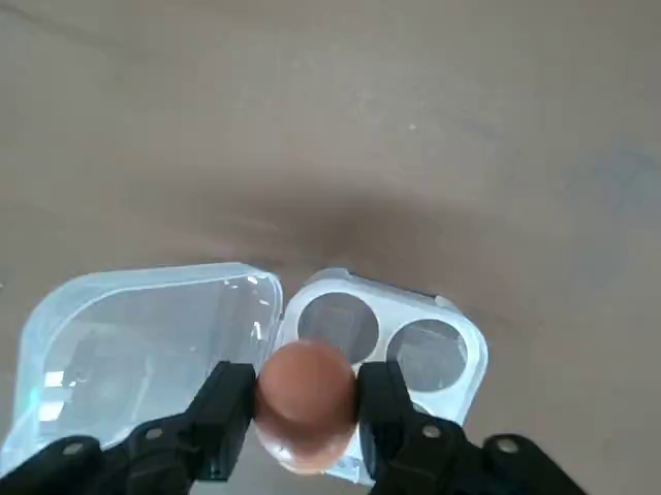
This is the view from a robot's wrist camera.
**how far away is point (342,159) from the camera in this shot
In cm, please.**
Roughly 21.3 cm from the viewpoint.

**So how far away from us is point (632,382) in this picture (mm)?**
About 231 mm from the camera.

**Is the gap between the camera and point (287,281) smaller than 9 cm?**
no

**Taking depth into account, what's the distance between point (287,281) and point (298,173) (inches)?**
The distance is about 2.4 in.

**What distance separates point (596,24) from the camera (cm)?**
Around 19.4 cm.

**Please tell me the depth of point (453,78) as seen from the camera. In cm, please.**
Approximately 20.2 cm.

